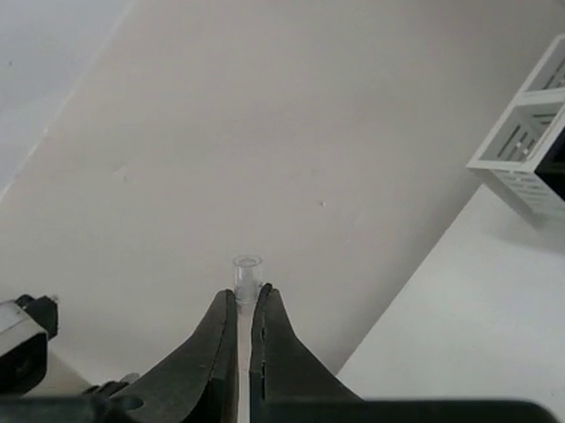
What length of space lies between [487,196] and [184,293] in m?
0.47

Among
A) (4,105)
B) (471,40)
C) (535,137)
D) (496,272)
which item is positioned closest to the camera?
(535,137)

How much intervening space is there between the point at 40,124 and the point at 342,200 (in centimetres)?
44.1

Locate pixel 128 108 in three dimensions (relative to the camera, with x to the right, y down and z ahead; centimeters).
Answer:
(-21.3, -14.2, 72.5)

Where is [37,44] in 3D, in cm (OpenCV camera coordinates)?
(-32.6, -22.2, 69.6)

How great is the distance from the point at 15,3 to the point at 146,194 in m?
0.30

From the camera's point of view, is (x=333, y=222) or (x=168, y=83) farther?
(x=333, y=222)

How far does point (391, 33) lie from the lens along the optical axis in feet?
2.54

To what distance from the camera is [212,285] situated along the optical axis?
0.78m

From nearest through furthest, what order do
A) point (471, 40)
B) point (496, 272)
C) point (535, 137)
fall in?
1. point (535, 137)
2. point (496, 272)
3. point (471, 40)

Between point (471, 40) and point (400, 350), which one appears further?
point (471, 40)

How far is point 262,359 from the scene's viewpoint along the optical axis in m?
0.09

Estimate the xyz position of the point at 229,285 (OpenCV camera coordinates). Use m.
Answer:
(-0.080, 0.111, 0.787)

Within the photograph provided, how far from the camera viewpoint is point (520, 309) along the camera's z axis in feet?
1.91

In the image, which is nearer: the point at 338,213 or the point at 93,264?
the point at 93,264

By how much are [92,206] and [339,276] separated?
0.38m

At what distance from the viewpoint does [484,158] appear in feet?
1.94

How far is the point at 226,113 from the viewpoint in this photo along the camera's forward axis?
2.457ft

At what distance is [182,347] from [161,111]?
673mm

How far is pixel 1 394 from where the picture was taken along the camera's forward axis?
0.728 feet

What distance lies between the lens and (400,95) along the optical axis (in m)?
0.79

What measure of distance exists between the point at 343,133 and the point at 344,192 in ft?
0.28

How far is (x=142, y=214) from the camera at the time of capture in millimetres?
749
